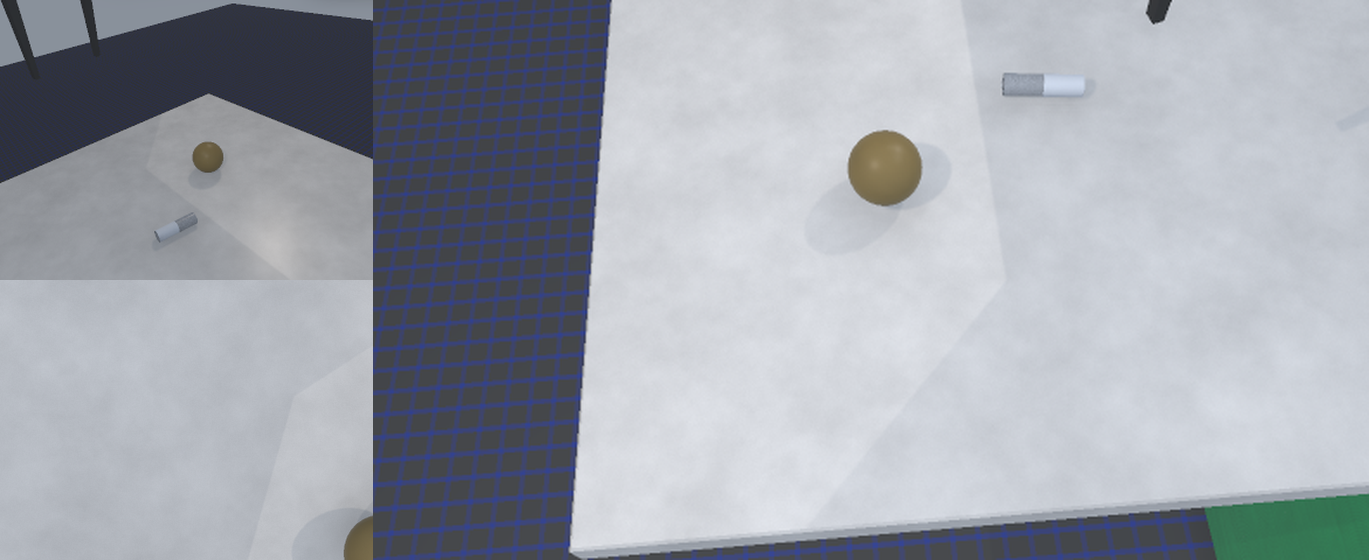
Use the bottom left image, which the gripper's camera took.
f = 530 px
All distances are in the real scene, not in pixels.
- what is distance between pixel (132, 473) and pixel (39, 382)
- About 9.1 centimetres.
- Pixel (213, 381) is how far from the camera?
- I'd estimate 36.3 centimetres.
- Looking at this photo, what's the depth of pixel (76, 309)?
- Looks like 34.4 centimetres.
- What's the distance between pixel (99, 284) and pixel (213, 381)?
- 10.1 centimetres
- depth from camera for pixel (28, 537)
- It's 37.5 centimetres away.
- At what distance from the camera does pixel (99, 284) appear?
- Pixel (99, 284) sits about 34.2 centimetres away.
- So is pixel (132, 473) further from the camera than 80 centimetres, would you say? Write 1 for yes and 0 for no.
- 0
